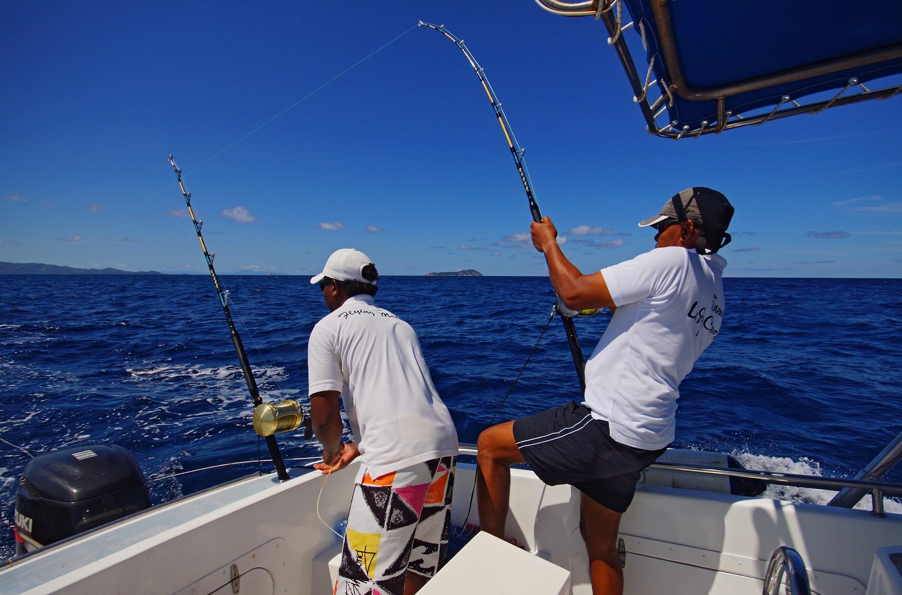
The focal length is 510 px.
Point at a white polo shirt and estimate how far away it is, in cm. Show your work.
Location: (653, 342)
Opposite edges: (619, 441), (684, 248)
Size in the image = √((684 − 619)² + (441 − 248)²) = 204 px
Physical size ≈ 56.2 cm
Distance from the camera = focal length × physical size ÷ size in the image = 510 × 56.2 ÷ 204 = 140.5 cm
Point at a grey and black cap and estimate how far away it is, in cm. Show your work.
Location: (695, 209)
Opposite edges: (639, 222), (732, 207)
Size in the image = √((732 − 639)² + (222 − 207)²) = 94 px
Physical size ≈ 26.8 cm
Distance from the camera = focal length × physical size ÷ size in the image = 510 × 26.8 ÷ 94 = 145.4 cm
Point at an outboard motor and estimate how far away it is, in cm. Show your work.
Location: (77, 492)
Opposite edges: (15, 519), (140, 467)
Size in the image = √((140 − 15)² + (519 − 467)²) = 135 px
Physical size ≈ 53.8 cm
Distance from the camera = focal length × physical size ÷ size in the image = 510 × 53.8 ÷ 135 = 203.2 cm
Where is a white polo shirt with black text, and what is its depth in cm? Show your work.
Location: (380, 386)
Opposite edges: (336, 310), (425, 460)
Size in the image = √((425 − 336)² + (460 − 310)²) = 174 px
Physical size ≈ 50.6 cm
Distance from the camera = focal length × physical size ÷ size in the image = 510 × 50.6 ÷ 174 = 148.3 cm
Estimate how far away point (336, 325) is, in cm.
150.0
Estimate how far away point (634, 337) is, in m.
1.412
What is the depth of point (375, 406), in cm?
145.7
